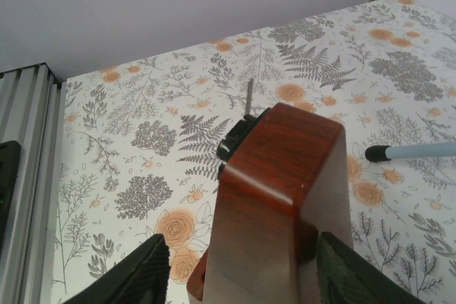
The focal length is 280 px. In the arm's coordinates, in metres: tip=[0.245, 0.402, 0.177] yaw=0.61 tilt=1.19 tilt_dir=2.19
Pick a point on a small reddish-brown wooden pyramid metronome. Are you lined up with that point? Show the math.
Small reddish-brown wooden pyramid metronome: pixel (282, 202)
Where the gripper would land if it went straight down: (245, 250)
Offset right in the image ≈ 0.012 m
Offset up in the image ≈ 0.001 m
Image right, in the arm's axes = (cos(yaw), sin(yaw)) = (cos(0.61), sin(0.61)) = (0.820, 0.573)
Image up, in the arm's axes = (-sin(yaw), cos(yaw)) = (-0.573, 0.820)
Move = offset right · image right + offset up · image up = 0.012 · (0.820, 0.573) + 0.001 · (-0.573, 0.820) = (0.009, 0.008) m
Target = tip + move = (0.245, 0.402) + (0.009, 0.008) = (0.254, 0.410) m
Distance to move = √(0.009² + 0.008²) = 0.012 m
Lined up (within 0.02 m)? 0.012 < 0.02, so yes
